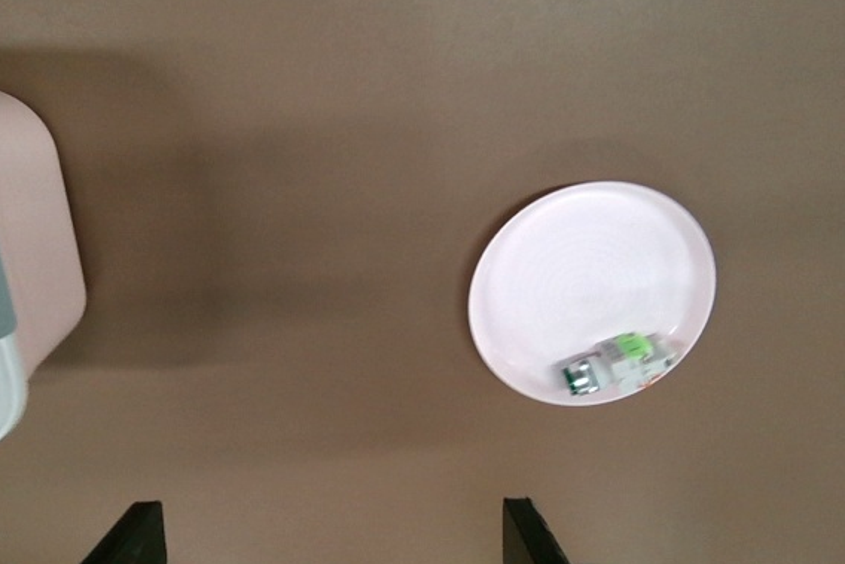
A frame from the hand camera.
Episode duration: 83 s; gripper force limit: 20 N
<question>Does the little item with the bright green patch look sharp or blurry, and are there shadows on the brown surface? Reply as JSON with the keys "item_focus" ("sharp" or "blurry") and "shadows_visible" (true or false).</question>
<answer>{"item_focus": "blurry", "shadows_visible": true}</answer>
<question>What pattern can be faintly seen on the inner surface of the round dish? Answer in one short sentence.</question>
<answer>It has faint concentric rings.</answer>
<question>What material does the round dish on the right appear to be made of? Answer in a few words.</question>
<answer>Probably plastic or ceramic</answer>
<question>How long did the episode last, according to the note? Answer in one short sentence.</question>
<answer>The episode lasted 83 s.</answer>
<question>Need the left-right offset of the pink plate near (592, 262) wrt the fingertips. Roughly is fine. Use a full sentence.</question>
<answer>The lateral offset of the pink plate near (592, 262) from the gripper fingertips is 18 cm to the right.</answer>
